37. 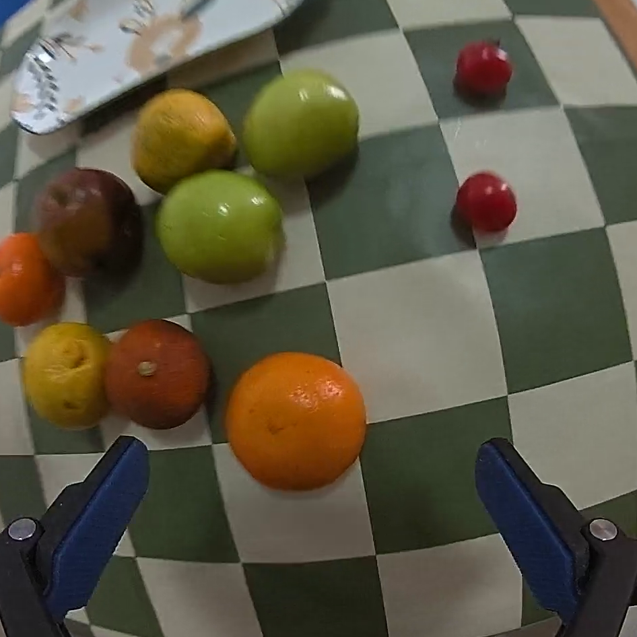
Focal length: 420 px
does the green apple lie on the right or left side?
left

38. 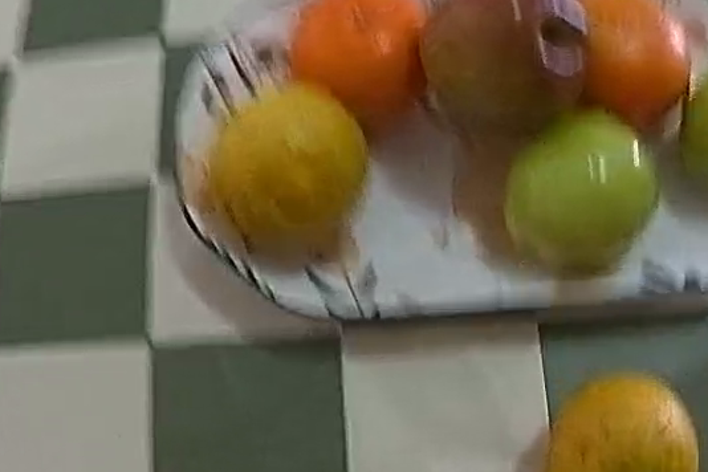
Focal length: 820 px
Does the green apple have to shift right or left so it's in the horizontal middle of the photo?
left

